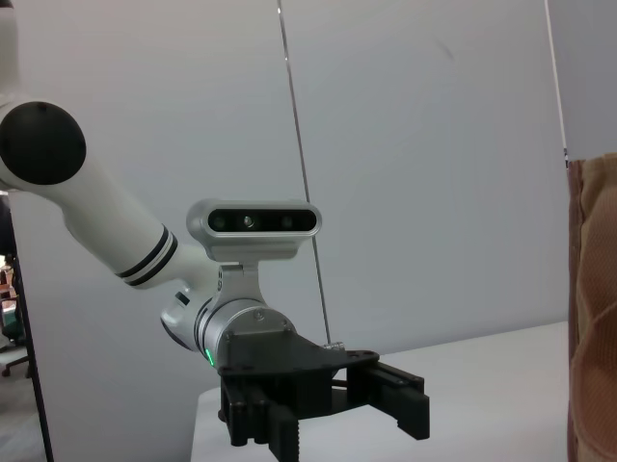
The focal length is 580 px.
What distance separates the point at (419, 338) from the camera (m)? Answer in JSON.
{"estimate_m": 0.883}

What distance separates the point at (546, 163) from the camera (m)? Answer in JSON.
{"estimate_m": 0.885}

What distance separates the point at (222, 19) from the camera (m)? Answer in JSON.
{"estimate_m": 0.819}

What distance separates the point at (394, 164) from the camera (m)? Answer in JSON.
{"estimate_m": 0.861}

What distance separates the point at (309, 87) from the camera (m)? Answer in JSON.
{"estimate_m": 0.839}

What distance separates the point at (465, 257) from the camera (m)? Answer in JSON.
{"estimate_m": 0.883}

